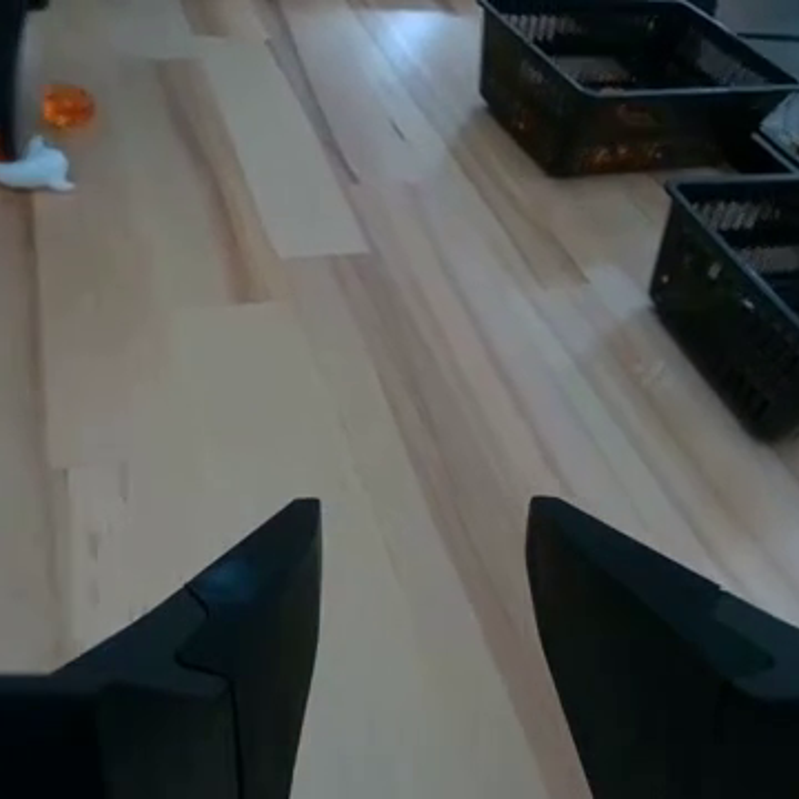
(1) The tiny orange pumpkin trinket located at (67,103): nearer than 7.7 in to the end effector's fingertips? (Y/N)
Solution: N
